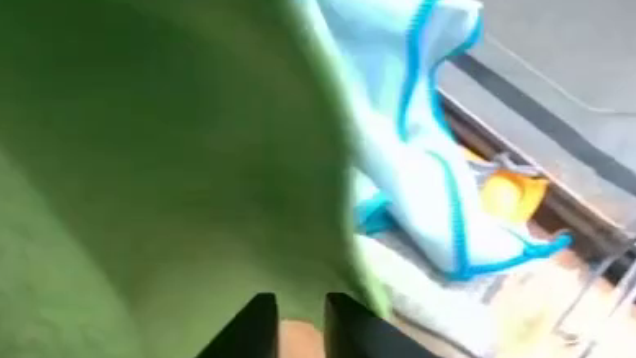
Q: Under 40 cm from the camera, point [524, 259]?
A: Yes
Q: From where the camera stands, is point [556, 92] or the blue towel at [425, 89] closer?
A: blue towel at [425, 89]
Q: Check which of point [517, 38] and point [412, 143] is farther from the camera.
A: point [517, 38]
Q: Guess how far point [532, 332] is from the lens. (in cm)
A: 31.8
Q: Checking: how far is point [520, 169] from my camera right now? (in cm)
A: 33.9
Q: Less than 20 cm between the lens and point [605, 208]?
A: No
